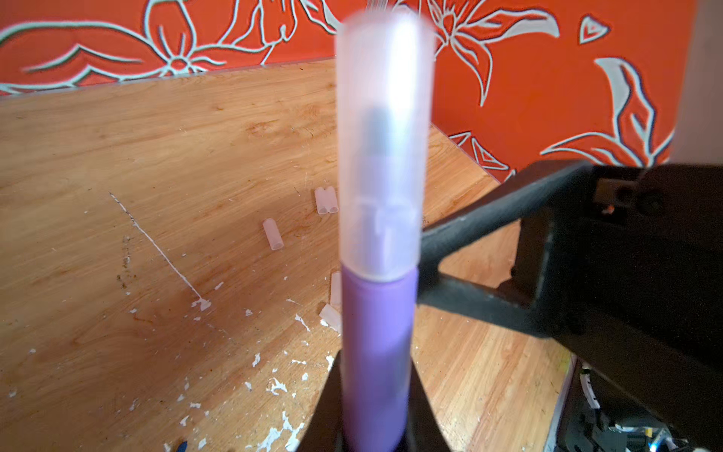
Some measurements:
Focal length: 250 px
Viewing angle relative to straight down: 38°
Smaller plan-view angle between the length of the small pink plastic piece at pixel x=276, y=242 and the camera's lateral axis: 58°
